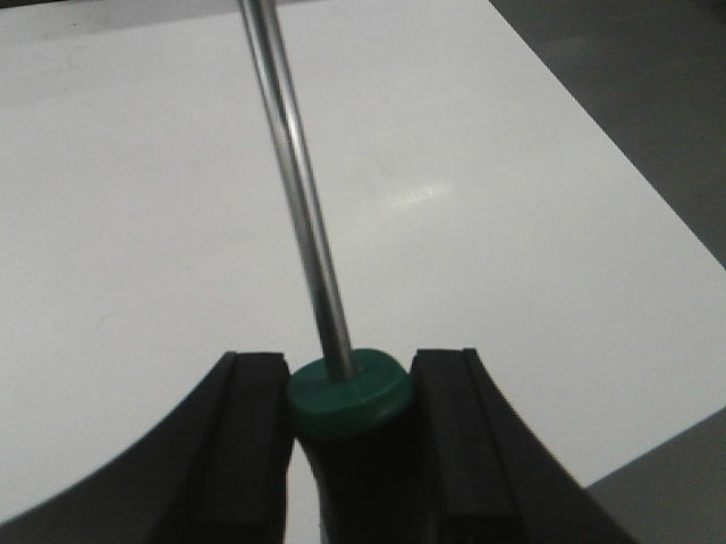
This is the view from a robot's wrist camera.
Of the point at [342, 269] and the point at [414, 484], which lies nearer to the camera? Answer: The point at [414, 484].
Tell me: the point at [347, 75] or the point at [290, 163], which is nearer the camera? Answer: The point at [290, 163].
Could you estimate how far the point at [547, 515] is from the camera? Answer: Approximately 0.068 m.
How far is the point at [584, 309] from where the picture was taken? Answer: Approximately 0.527 m.
